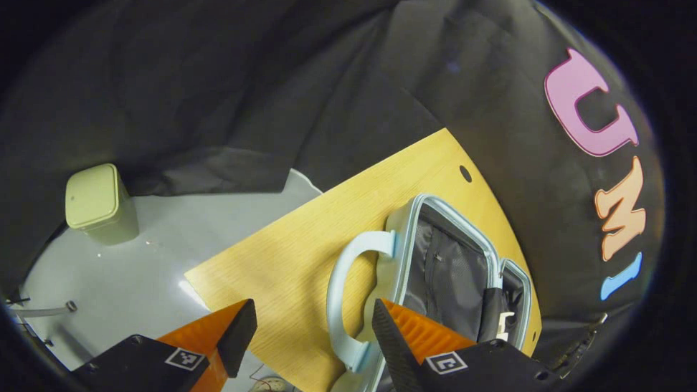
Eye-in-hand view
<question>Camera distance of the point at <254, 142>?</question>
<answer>75.3 centimetres.</answer>
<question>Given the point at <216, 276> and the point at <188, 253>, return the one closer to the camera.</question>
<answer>The point at <216, 276>.</answer>
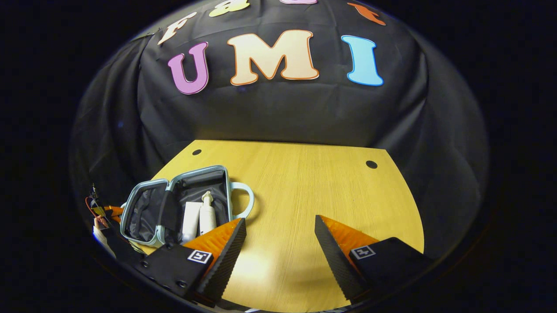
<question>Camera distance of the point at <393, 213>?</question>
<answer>30.7 centimetres.</answer>
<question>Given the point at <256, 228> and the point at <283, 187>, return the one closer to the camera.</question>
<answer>The point at <256, 228>.</answer>
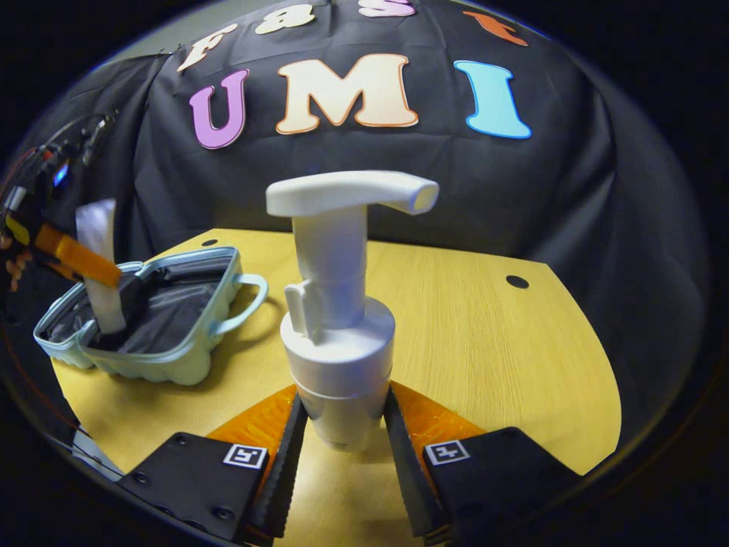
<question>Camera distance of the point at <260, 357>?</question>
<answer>28.3 centimetres.</answer>
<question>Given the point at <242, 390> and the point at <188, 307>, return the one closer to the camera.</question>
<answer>The point at <242, 390>.</answer>
